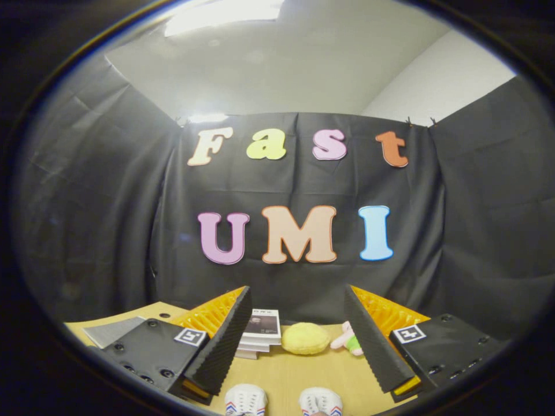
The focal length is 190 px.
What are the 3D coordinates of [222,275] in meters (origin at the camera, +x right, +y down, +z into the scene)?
(-0.308, 0.414, 0.948)

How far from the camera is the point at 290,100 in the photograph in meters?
1.954

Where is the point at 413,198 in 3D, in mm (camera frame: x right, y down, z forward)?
(752, -71, 866)

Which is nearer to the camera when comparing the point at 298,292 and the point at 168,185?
the point at 298,292

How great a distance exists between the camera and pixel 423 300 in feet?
2.271

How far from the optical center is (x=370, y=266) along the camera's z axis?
822mm

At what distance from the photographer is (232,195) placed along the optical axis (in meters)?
1.041

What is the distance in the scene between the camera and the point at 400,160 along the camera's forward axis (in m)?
0.937

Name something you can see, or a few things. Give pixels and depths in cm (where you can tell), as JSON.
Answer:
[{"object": "grey sheet", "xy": [113, 331]}, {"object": "wooden table", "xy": [298, 372]}, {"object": "yellow round plush", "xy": [305, 338], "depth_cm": 46.3}]

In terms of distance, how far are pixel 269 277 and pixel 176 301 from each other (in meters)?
0.631

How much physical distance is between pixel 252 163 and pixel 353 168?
576 millimetres

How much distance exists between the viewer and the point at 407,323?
0.219 feet

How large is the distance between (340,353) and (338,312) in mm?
364

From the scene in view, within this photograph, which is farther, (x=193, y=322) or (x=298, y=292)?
(x=298, y=292)

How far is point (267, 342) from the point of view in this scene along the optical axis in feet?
1.468

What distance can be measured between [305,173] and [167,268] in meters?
1.042

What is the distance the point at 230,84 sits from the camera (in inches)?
65.18

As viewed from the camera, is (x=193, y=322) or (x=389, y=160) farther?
(x=389, y=160)
